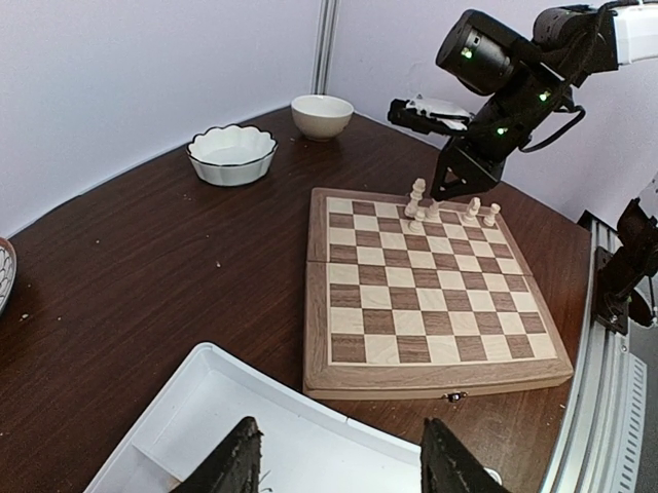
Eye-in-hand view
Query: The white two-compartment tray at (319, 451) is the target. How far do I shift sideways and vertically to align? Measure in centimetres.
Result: left 1.8, then down 15.9
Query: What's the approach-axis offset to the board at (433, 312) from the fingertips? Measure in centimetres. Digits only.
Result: 22.5
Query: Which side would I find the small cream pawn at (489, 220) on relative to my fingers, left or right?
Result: right
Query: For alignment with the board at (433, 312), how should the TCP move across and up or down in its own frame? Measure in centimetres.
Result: right 9.3, then down 10.5
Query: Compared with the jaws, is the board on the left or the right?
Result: right
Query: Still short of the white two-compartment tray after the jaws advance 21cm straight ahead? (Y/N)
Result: N.
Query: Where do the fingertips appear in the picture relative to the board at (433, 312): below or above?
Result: Below.
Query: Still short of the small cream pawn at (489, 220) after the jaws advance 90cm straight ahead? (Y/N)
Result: N.
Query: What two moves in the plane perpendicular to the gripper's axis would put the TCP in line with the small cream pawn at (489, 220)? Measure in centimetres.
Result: right 21.1, then down 5.6
